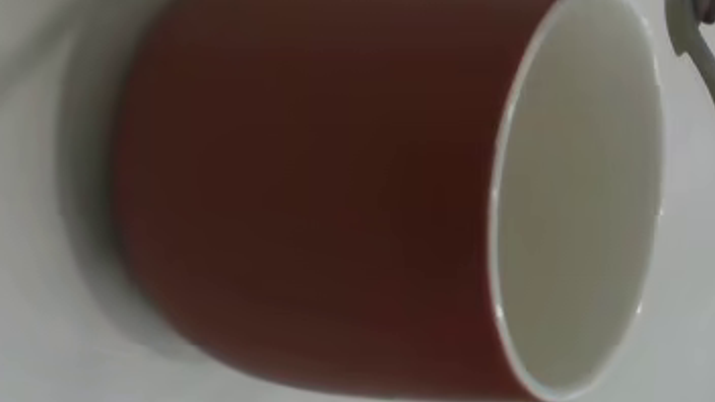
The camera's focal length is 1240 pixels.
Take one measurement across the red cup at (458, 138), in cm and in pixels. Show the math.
Actual span ~ 11.4 cm
Edge pixels: (116, 138), (661, 138)
Span in pixels = 661 - 116 = 545 px
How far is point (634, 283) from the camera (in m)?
0.270
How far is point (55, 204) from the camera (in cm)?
24.5
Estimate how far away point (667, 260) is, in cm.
55.0
